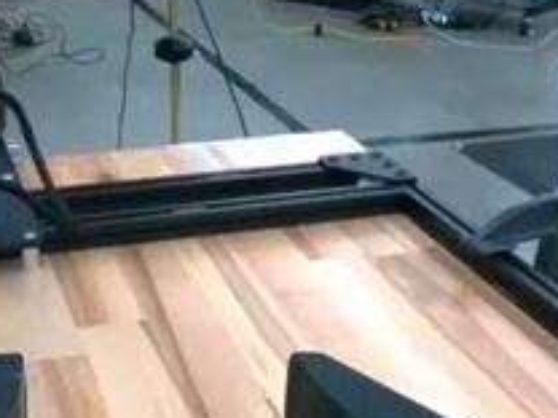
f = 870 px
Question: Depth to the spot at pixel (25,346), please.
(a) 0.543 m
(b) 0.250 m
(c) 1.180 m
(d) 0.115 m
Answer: a

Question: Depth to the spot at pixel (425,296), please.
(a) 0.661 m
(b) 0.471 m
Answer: a

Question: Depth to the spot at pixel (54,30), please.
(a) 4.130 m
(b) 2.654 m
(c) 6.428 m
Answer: a

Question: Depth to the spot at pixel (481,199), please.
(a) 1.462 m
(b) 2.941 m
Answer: b

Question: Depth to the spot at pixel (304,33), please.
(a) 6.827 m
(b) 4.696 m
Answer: b

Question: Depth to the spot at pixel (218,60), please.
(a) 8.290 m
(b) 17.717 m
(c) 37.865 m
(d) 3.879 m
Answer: d

